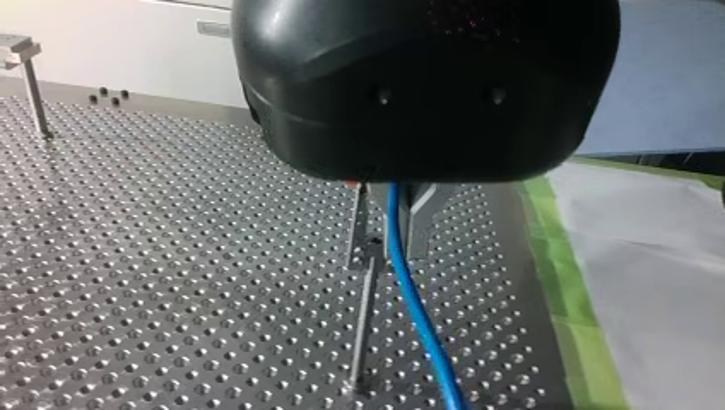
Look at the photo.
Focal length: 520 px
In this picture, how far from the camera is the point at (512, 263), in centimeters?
49.5cm.

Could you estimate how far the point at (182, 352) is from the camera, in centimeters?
36.1cm.

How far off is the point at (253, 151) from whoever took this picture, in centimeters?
62.8cm.

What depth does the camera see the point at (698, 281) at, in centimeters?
53.1cm.

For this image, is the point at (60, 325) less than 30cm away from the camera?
No.

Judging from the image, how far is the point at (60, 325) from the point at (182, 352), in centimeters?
9.1cm.

